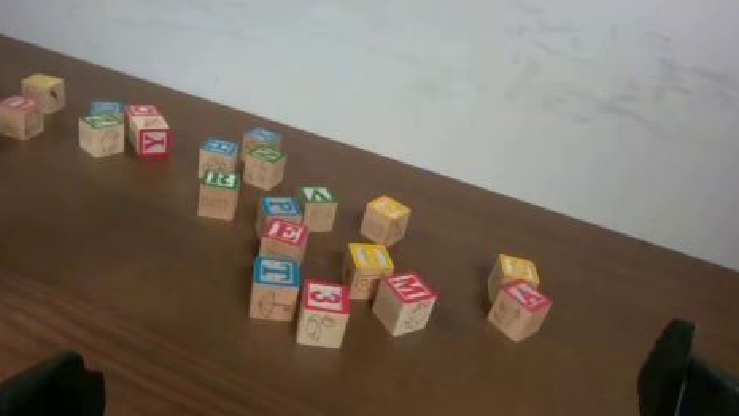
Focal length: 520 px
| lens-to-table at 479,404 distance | 0.33 metres |
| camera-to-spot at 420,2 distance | 0.55 metres |
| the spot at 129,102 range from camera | 0.60 metres |
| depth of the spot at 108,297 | 0.33 metres |
